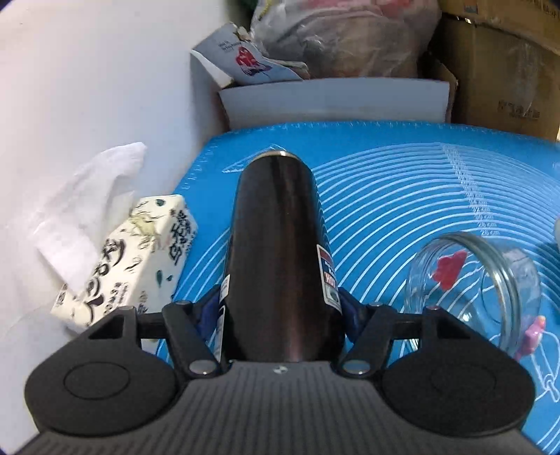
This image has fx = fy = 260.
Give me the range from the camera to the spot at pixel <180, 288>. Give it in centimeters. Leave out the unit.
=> 20.6
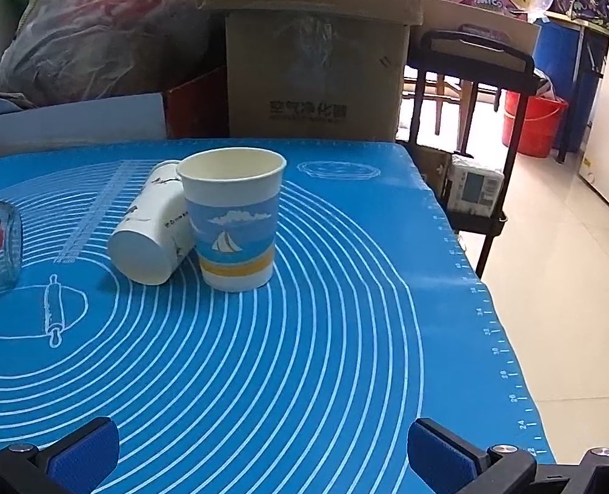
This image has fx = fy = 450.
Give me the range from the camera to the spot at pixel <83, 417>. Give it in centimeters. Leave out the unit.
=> 21.7
